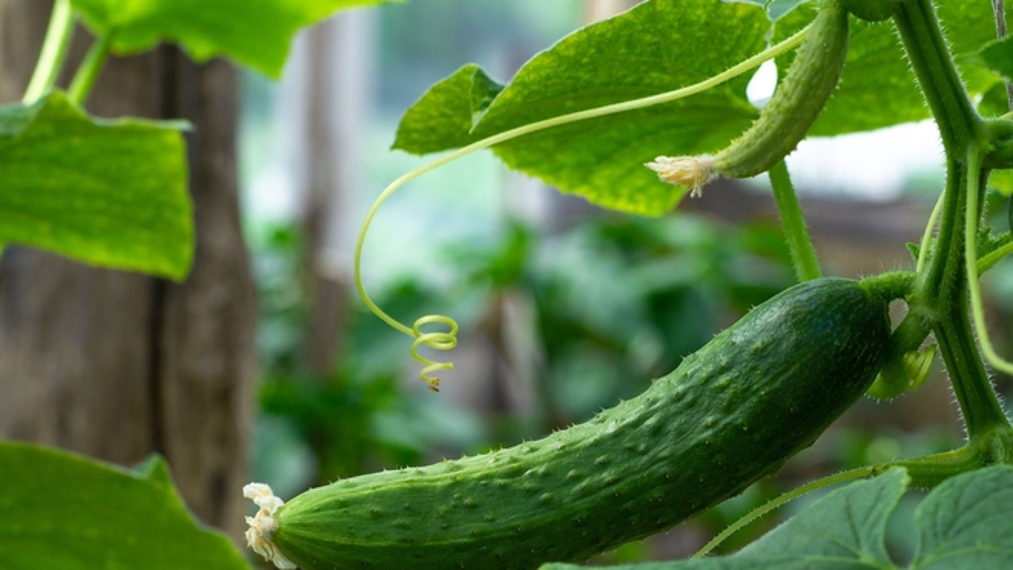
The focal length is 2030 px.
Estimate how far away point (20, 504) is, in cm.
59.0
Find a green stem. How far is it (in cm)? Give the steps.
Location: (958, 323)
Endpoints: (949, 160), (986, 452)
Size in the image = sqrt((986 - 949)^2 + (452 - 160)^2) = 294 px
Real size ≈ 5.5 cm
Distance = focal length * real size / size in the image = 2030 * 5.5 / 294 = 38.0 cm
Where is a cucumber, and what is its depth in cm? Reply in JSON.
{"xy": [602, 458], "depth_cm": 40.9}
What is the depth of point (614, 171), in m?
0.517
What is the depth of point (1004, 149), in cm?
37.3
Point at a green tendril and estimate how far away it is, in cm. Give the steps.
Location: (491, 142)
Endpoints: (369, 308), (808, 28)
Size in the image = sqrt((808 - 369)^2 + (308 - 28)^2) = 521 px
Real size ≈ 11.6 cm
Distance = focal length * real size / size in the image = 2030 * 11.6 / 521 = 45.2 cm
